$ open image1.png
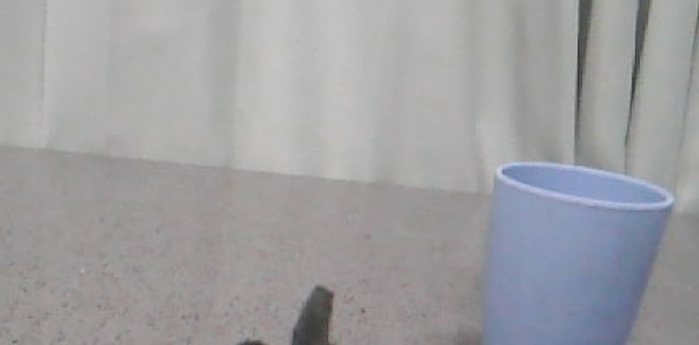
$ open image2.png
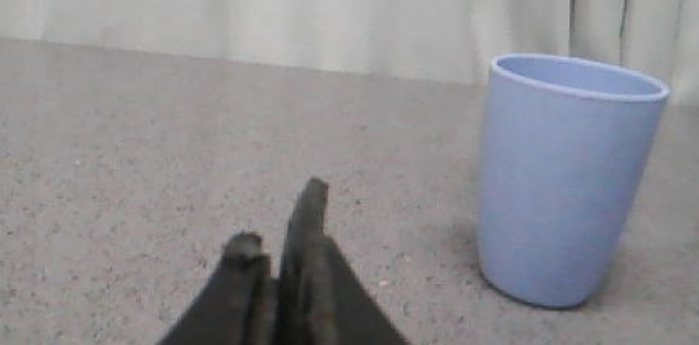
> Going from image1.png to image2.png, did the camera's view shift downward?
yes
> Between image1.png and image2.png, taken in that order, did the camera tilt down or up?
down
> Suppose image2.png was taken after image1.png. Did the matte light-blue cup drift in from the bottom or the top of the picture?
the bottom
